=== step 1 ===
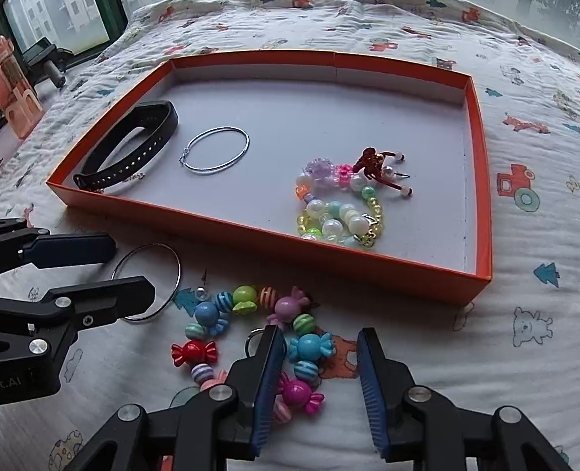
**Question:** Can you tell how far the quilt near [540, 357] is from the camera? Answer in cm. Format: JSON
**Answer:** {"result_cm": 10.3}

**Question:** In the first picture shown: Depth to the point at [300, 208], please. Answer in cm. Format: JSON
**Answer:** {"result_cm": 17.2}

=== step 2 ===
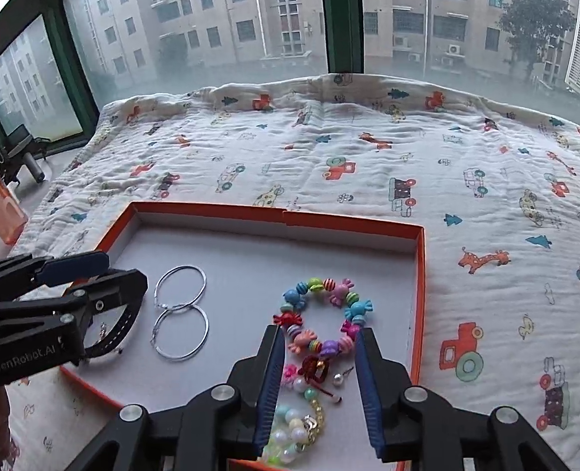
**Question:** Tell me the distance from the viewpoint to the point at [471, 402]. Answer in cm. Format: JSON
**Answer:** {"result_cm": 15.4}

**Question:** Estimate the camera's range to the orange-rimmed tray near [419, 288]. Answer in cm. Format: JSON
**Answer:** {"result_cm": 20.4}

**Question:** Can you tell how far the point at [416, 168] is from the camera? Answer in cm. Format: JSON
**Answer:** {"result_cm": 32.9}

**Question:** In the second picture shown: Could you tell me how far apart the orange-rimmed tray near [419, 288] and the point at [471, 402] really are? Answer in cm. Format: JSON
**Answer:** {"result_cm": 9.1}

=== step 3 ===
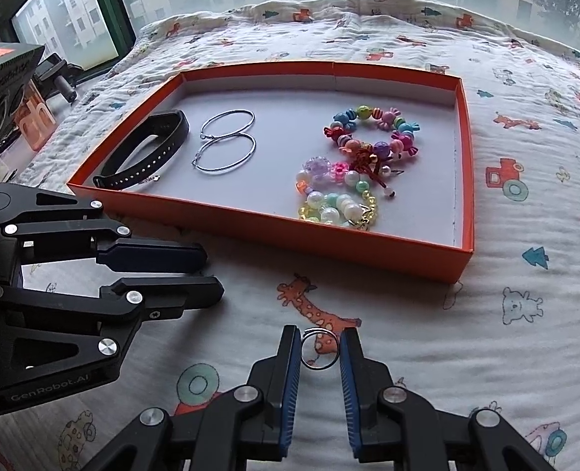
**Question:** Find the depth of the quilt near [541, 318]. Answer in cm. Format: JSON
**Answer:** {"result_cm": 11.5}

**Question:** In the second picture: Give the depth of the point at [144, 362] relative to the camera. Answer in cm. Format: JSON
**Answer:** {"result_cm": 21.2}

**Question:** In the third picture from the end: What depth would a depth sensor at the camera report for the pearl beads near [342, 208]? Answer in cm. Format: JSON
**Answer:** {"result_cm": 15.6}

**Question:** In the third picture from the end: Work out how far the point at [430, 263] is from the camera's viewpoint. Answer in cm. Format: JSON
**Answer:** {"result_cm": 14.3}

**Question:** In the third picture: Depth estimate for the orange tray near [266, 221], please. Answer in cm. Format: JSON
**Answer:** {"result_cm": 14.8}

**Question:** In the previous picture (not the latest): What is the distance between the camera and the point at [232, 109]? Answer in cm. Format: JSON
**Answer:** {"result_cm": 49.7}

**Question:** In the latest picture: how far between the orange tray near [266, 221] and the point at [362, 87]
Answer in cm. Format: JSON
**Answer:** {"result_cm": 18.9}

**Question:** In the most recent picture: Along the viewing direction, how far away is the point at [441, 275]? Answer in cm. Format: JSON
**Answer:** {"result_cm": 13.3}

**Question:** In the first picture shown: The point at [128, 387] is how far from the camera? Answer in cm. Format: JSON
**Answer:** {"result_cm": 12.5}

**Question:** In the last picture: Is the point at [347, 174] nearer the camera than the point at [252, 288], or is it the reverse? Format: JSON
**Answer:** {"result": "point at [252, 288]"}

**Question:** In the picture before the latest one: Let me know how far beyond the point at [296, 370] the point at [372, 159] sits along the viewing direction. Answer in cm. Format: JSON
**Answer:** {"result_cm": 16.1}

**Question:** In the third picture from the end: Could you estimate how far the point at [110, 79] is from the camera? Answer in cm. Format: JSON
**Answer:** {"result_cm": 36.3}

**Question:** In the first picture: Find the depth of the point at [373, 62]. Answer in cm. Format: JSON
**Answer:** {"result_cm": 22.5}

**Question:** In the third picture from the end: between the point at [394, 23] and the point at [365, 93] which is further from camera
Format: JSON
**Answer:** {"result": "point at [394, 23]"}

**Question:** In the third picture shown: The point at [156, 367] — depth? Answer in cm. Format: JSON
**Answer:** {"result_cm": 14.0}

